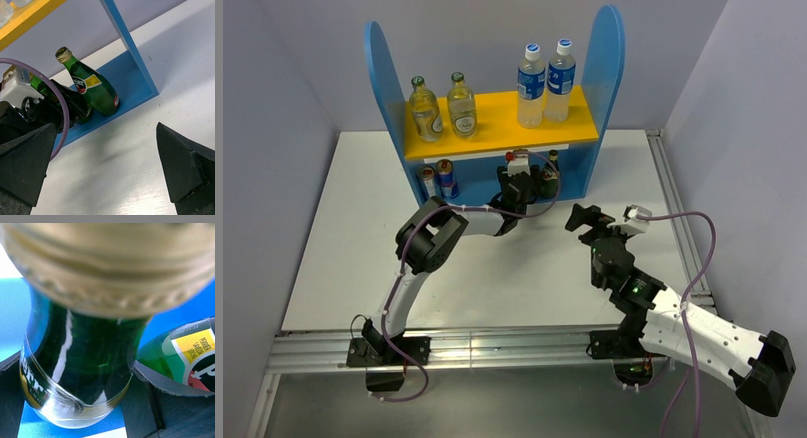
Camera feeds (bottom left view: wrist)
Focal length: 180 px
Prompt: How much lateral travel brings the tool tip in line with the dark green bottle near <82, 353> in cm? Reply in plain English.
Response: About 0.7 cm right.

